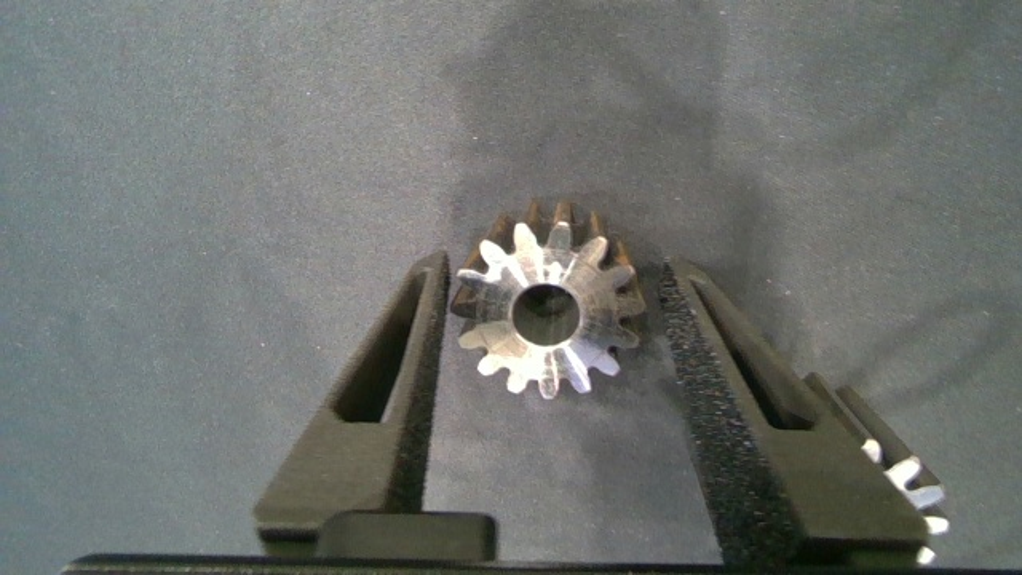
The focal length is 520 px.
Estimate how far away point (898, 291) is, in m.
0.131
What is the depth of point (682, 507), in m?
0.161
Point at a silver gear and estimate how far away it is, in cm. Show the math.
Position in the image: (548, 329)
Edges: (477, 312), (638, 308)
Span in pixels = sqrt((638 - 477)^2 + (312 - 308)^2) = 161 px
Actual span ≈ 3.6 cm
Distance = focal length * actual span / span in pixels = 520 * 3.6 / 161 = 11.6 cm
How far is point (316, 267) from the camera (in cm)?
14.6
